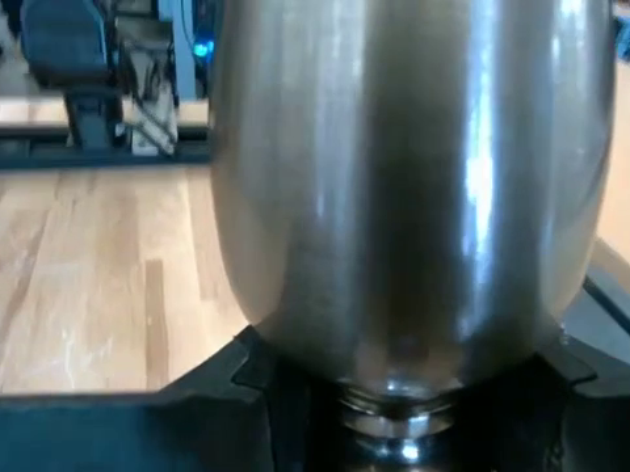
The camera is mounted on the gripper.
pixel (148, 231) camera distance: 44 cm
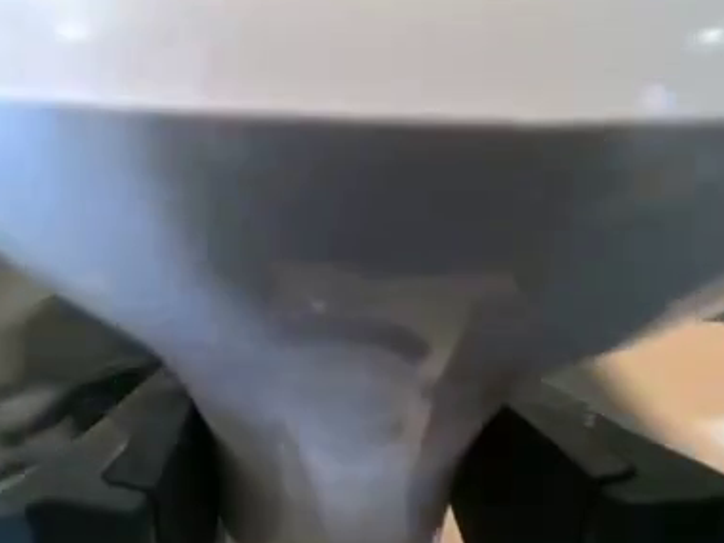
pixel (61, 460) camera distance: 6 cm
